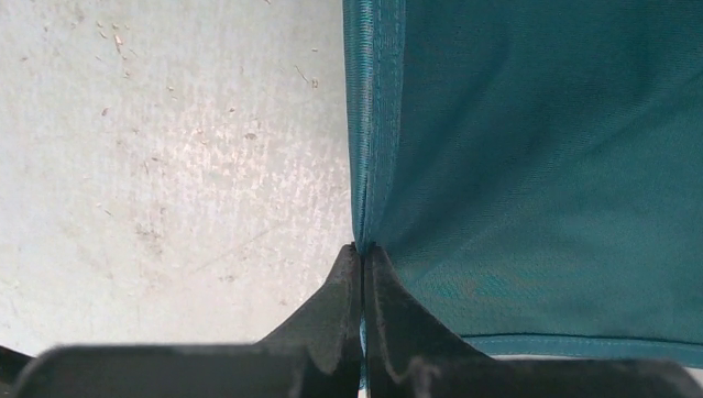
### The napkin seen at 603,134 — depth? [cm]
The distance from the camera to the napkin seen at 603,134 is 14.9 centimetres.

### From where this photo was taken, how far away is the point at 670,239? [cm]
From the viewpoint of this photo, the point at 670,239 is 16.0 centimetres away.

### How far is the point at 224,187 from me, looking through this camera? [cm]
The range from the camera to the point at 224,187 is 19.2 centimetres.

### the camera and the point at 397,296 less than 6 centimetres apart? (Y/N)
N

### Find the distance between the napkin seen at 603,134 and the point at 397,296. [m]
A string stretched from the napkin seen at 603,134 to the point at 397,296 would measure 0.095 metres.

